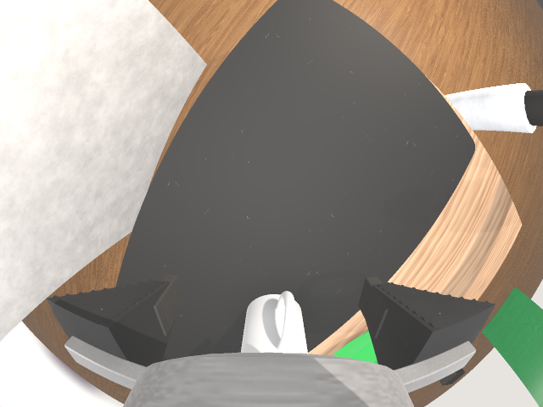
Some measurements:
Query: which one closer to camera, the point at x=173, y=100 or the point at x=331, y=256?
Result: The point at x=331, y=256
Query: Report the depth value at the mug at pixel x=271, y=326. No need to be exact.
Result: 0.19 m
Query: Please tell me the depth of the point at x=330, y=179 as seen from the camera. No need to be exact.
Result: 0.20 m
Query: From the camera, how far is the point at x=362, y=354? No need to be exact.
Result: 0.27 m
